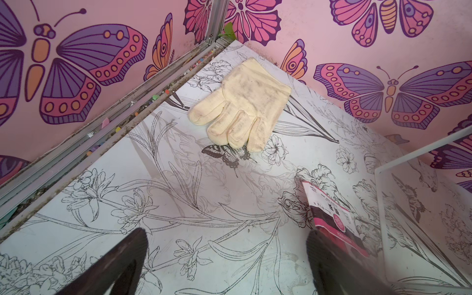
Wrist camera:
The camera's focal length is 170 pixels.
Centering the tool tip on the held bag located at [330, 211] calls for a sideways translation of 153mm to the right.
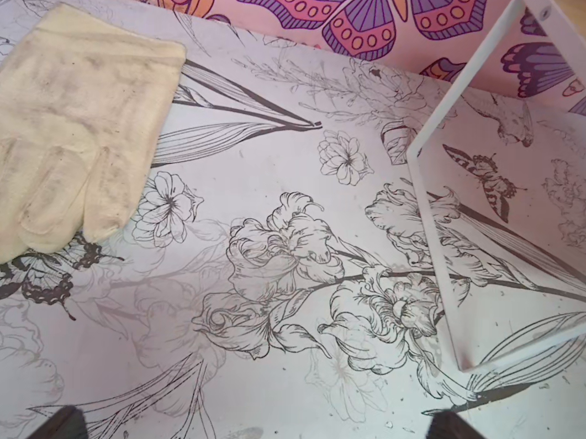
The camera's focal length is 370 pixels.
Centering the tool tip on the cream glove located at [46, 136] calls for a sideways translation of 159mm to the left.
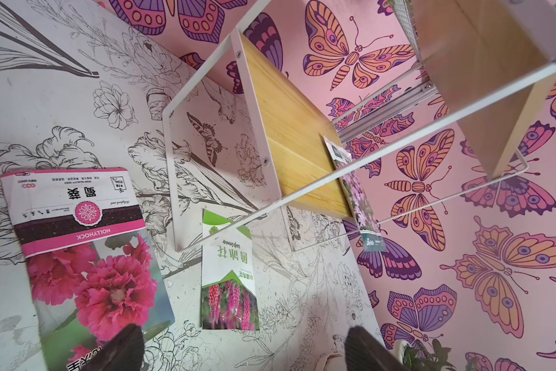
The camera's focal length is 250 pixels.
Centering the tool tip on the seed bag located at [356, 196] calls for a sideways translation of 163mm to the right.
